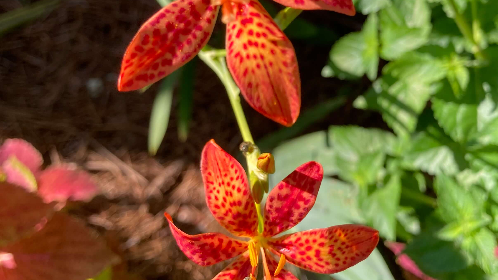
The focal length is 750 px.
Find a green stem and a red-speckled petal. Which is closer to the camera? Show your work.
Green stem: pixel (460, 19), depth: about 20.8 cm
Red-speckled petal: pixel (264, 64), depth: about 13.8 cm
Compare the depths: 13.8 < 20.8
Answer: red-speckled petal
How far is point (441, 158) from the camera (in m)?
0.219
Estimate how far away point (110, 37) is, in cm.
29.7
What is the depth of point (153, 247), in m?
0.264
